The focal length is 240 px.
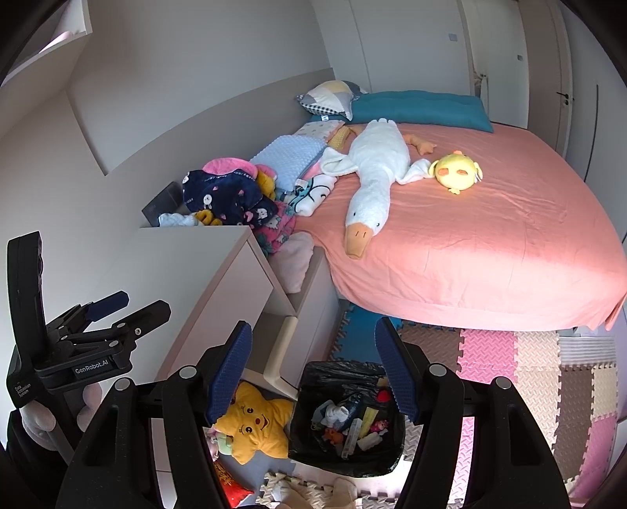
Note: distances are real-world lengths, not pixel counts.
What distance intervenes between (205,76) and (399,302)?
4.139 ft

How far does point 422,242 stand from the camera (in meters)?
0.692

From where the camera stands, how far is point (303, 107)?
1.538m

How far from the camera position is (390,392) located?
30.42 inches

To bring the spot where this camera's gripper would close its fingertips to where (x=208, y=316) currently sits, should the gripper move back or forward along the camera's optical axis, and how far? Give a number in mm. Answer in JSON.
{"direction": "forward", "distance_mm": 230}

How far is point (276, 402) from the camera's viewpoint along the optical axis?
84.0 cm

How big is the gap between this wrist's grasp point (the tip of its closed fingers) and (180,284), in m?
0.339

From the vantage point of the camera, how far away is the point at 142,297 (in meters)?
0.380

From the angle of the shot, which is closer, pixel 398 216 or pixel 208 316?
pixel 208 316

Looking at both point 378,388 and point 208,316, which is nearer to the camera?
point 208,316

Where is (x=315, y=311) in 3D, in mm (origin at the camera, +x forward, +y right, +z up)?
(794, 6, -161)

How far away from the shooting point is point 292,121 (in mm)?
1433

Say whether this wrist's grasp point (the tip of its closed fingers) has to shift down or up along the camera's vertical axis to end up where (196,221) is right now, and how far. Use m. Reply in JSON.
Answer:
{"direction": "up", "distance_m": 0.152}

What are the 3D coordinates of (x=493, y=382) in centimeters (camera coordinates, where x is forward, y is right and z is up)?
(6.7, 7.2, -4.8)

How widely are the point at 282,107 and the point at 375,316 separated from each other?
4.456ft

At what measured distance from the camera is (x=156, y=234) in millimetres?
542

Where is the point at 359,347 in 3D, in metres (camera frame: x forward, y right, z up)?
(0.974, 0.194, -0.359)

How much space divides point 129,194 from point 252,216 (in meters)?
0.426

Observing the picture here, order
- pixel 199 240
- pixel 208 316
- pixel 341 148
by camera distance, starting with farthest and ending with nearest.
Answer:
pixel 341 148, pixel 199 240, pixel 208 316

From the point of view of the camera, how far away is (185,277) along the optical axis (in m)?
0.386

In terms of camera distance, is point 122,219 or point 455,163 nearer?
point 122,219

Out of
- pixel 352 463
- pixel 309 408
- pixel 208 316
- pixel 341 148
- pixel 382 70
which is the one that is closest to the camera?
pixel 208 316

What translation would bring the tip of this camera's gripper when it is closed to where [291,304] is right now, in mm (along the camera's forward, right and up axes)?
(512, -62, -76)

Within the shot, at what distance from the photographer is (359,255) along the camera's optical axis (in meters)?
0.706

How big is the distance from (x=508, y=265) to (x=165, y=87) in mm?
1349

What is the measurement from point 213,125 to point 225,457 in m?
1.390

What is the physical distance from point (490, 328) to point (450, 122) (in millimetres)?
1362
